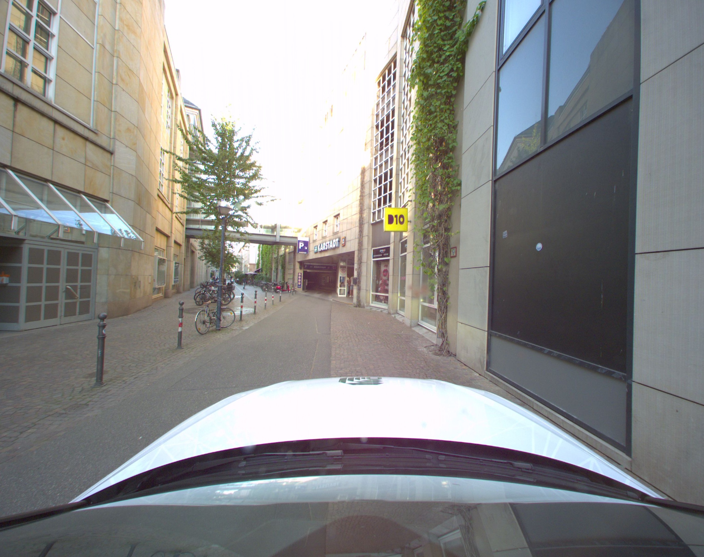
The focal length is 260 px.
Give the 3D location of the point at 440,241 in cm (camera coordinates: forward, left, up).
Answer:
(580, -183, 78)

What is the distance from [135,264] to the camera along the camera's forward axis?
10.1 meters

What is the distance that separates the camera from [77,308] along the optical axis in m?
8.06

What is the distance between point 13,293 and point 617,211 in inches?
465

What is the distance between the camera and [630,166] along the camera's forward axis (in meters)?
2.18

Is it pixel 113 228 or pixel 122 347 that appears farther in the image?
pixel 113 228

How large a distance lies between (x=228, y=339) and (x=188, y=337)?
1.07 meters

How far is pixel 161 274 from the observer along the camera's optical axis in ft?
50.9

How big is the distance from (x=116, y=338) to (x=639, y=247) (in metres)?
9.33

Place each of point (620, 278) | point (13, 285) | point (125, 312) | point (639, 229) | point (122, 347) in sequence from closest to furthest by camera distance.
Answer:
1. point (639, 229)
2. point (620, 278)
3. point (122, 347)
4. point (13, 285)
5. point (125, 312)

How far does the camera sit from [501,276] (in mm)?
3916

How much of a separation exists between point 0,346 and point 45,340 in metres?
0.66

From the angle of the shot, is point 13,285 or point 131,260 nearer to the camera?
point 13,285

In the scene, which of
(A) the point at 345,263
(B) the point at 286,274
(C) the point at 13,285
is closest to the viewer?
(C) the point at 13,285

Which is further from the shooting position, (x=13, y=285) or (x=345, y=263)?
(x=345, y=263)

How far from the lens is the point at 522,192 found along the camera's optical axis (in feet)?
11.3

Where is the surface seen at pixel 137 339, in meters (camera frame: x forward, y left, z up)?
(6.56, 5.48, -1.52)

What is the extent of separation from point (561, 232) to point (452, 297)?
2867 mm

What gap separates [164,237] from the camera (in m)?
16.0

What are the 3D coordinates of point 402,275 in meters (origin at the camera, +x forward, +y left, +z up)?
(11.79, -2.03, 0.06)

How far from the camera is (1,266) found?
667 cm

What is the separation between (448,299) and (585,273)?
10.7 ft

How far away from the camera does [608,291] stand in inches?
91.2
